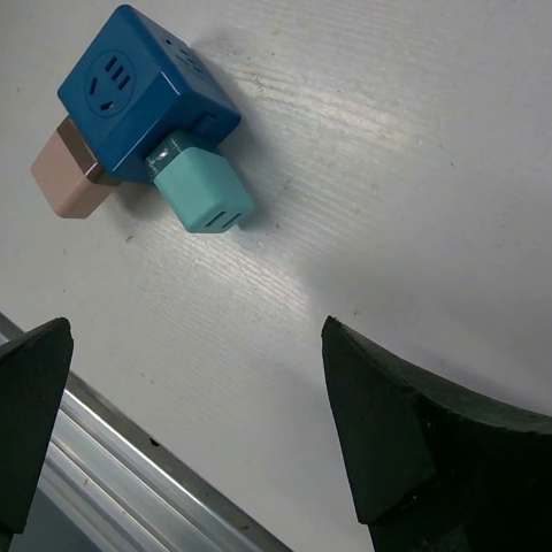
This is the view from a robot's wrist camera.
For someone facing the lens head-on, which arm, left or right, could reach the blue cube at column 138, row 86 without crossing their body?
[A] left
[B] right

[B] right

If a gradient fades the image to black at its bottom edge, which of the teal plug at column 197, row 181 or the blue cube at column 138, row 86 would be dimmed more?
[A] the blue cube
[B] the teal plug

[B] the teal plug

